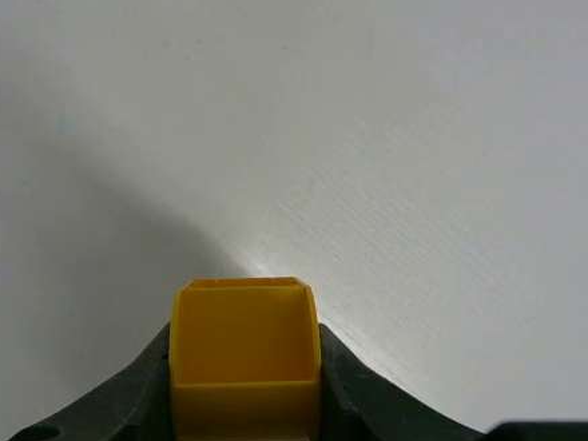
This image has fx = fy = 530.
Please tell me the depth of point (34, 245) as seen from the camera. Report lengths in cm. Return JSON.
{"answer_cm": 20.9}
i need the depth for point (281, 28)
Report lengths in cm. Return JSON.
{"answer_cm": 23.8}
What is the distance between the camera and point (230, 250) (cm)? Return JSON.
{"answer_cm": 22.4}
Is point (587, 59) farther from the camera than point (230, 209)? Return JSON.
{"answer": true}
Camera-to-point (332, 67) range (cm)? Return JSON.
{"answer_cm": 24.1}
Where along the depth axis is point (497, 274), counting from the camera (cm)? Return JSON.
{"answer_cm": 24.6}
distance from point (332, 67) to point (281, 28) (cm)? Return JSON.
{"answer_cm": 2.8}
